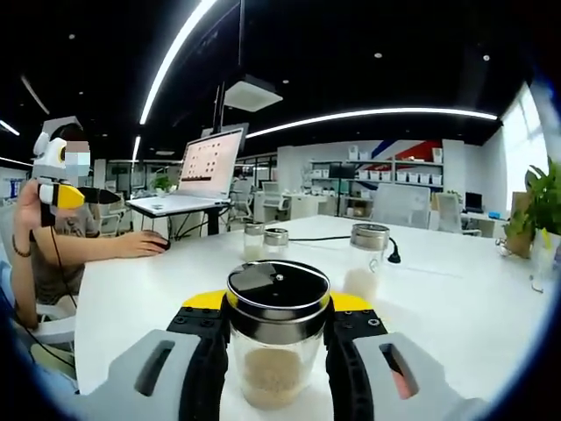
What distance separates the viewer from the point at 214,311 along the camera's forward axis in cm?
7.6

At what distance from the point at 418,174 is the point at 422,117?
1498mm

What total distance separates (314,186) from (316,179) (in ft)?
0.697

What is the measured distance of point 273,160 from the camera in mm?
5663

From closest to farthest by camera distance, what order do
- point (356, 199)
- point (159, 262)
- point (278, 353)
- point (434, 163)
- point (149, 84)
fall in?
1. point (278, 353)
2. point (159, 262)
3. point (149, 84)
4. point (434, 163)
5. point (356, 199)

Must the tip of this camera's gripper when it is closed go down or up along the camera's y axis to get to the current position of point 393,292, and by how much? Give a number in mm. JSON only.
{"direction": "down", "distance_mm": 92}

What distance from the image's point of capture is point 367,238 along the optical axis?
21.2cm

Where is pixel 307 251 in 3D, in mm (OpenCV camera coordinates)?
(79, 115, 502)

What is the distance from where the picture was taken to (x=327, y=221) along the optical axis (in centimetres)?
96.8

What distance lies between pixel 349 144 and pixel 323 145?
2.603 feet

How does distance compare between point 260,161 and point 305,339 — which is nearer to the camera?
point 305,339

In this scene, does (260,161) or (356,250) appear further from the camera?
(260,161)

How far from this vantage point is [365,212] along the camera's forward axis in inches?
185.80

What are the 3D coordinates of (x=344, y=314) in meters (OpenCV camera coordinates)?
(0.031, 0.049, 0.073)

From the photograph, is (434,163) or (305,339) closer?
(305,339)

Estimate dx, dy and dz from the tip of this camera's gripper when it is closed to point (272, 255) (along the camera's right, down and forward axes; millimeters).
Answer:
(-23, 28, 202)

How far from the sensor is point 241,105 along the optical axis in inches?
123.22

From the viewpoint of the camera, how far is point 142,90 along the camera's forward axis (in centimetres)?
212.0

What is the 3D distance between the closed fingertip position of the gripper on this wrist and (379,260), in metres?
0.149

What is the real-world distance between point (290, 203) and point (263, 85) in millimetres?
2279

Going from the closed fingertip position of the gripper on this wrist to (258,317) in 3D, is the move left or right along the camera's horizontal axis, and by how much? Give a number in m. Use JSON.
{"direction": "left", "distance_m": 0.020}

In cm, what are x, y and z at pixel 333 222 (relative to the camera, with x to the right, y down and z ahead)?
(29.1, 6.6, 95.1)

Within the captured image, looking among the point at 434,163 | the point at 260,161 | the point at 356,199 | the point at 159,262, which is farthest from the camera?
the point at 260,161

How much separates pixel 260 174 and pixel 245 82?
11.649 ft

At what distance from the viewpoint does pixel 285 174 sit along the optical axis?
548.0 centimetres

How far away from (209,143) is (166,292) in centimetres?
57.1

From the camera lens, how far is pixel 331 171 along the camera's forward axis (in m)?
3.801
